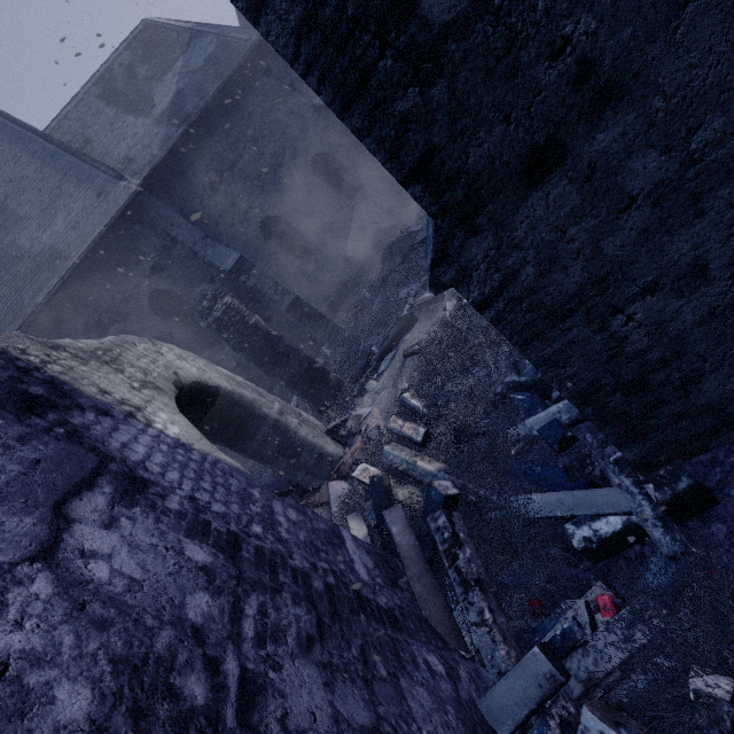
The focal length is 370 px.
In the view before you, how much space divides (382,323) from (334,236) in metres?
5.67

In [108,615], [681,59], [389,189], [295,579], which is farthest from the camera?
[389,189]

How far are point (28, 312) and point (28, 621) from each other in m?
11.8

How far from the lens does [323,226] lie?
1284cm

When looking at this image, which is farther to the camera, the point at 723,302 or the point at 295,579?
the point at 295,579

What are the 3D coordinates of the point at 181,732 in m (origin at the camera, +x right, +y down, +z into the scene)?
(-0.56, 1.10, 1.11)

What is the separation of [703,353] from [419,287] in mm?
6579

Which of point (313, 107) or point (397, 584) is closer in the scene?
point (397, 584)

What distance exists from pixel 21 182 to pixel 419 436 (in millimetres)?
14657

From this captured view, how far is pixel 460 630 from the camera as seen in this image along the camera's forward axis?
109 inches

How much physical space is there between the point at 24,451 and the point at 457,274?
7.41 feet

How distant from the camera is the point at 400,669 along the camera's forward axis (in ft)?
7.12

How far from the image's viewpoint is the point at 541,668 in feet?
7.04

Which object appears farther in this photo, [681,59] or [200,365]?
[200,365]

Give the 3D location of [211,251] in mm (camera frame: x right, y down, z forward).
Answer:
(-4674, -3467, 11039)

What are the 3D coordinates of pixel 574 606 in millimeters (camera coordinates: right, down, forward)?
(1358, 1569, 2408)

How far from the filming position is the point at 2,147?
11.9m

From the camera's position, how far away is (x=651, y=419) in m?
2.32

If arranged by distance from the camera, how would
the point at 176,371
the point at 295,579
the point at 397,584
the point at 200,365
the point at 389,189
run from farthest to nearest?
the point at 389,189
the point at 200,365
the point at 176,371
the point at 397,584
the point at 295,579

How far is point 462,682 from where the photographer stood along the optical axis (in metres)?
2.31

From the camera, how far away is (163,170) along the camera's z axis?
36.2 feet

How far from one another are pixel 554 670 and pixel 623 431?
1478 mm

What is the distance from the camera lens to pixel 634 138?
1.50 meters
